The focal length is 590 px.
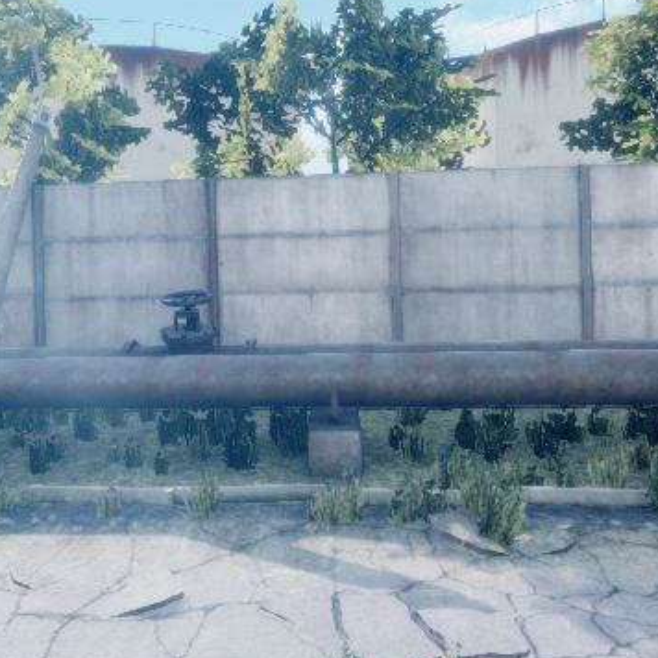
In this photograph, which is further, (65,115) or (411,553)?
(65,115)

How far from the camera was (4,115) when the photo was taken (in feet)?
44.8

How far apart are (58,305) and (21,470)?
3.40 meters

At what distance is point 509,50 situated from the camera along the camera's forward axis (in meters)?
75.6

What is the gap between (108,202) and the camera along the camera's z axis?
925 cm

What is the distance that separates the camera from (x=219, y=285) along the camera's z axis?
9383 millimetres

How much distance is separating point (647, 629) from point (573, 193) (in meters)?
6.83

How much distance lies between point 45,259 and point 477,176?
710 cm

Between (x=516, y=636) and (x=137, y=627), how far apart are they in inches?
92.3

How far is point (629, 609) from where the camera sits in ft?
13.9

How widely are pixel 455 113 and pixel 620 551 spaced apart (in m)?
11.0

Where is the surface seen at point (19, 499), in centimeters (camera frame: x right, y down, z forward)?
(-315, 170, 598)

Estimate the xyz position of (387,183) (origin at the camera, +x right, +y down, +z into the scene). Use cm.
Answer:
(89, -233, 920)

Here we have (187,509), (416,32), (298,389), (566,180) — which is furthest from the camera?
(416,32)

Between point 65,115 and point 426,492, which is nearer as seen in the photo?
point 426,492

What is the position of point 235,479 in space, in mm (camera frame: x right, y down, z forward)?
(-1035, 1589, 6558)

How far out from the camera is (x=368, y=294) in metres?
9.41

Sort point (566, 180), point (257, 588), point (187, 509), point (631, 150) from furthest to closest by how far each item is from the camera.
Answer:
point (631, 150)
point (566, 180)
point (187, 509)
point (257, 588)

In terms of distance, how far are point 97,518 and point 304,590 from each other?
7.51ft

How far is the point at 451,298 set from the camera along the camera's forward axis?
9438 millimetres

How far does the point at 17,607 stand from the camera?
413 centimetres

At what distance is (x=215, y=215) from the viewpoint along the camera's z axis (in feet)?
30.3
